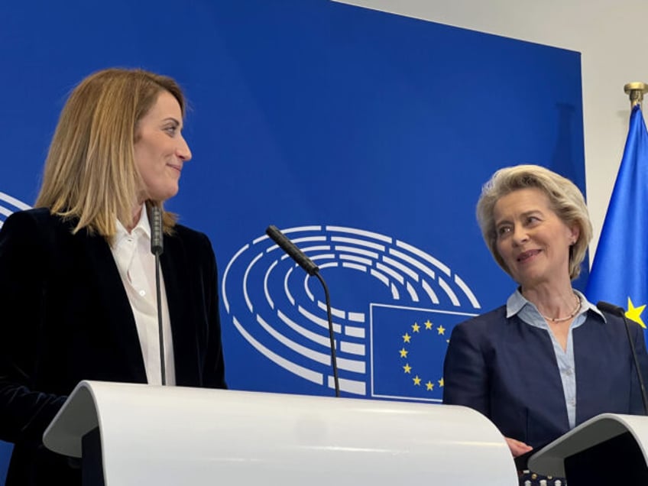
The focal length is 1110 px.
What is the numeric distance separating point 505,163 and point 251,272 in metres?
1.22

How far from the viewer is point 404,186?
4.01m

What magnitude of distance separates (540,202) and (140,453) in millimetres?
1884

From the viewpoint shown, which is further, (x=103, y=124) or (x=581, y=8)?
(x=581, y=8)

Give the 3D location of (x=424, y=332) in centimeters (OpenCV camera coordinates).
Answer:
(35, 31, 385)

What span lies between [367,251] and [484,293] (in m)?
0.50

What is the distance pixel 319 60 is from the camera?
3.97 metres

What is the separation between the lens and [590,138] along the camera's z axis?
4.60 meters

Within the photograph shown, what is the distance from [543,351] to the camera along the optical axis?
9.49 ft

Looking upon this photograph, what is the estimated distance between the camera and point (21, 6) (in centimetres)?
344

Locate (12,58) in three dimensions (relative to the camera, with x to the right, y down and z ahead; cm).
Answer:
(-94, -56, 338)

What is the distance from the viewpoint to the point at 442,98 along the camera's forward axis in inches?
166

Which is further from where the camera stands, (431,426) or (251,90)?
(251,90)

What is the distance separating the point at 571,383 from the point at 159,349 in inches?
42.6

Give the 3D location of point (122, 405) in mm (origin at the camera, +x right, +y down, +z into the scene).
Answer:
(-277, 224, 1533)

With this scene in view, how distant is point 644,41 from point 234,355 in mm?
2424

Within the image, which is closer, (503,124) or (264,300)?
(264,300)

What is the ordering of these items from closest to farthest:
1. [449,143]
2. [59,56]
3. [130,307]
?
[130,307] → [59,56] → [449,143]

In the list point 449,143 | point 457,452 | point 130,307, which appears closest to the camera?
point 457,452

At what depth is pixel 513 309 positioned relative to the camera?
2.97 meters

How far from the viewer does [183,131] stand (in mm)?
3605

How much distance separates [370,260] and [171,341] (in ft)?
4.84

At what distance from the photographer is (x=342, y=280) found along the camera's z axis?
12.3ft
